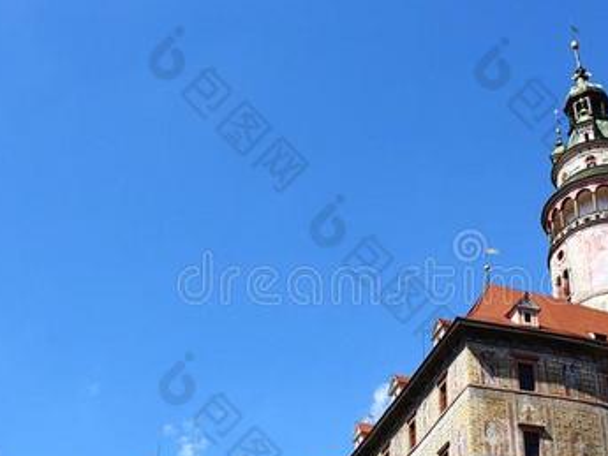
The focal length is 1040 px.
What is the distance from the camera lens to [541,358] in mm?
38182

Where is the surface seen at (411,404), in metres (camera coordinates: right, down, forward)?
(4.33, 7.10, 41.55)

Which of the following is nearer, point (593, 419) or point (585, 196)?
point (593, 419)

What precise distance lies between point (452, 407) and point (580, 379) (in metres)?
5.15

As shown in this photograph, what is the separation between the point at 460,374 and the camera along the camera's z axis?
3741cm

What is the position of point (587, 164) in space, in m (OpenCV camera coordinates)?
(15.24, -3.42, 55.19)

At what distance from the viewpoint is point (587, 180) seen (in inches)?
2089

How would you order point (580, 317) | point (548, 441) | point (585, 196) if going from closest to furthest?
point (548, 441)
point (580, 317)
point (585, 196)

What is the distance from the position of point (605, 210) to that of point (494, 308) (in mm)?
13933

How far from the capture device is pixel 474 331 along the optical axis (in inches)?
1482

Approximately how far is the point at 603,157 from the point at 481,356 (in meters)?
21.9

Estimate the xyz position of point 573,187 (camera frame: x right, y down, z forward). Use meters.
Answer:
(14.07, -2.13, 53.60)

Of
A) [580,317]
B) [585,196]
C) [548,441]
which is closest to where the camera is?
[548,441]

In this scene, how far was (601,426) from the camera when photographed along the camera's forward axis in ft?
122

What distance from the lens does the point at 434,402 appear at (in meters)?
39.2

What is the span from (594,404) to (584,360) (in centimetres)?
183

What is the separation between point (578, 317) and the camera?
42.8 metres

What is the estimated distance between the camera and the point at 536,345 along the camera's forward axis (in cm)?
3831

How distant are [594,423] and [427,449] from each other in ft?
20.6

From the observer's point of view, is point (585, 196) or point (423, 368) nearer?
point (423, 368)

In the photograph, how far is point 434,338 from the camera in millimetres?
40808

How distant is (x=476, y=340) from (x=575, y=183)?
18.8m

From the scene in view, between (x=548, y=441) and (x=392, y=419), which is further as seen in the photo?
(x=392, y=419)
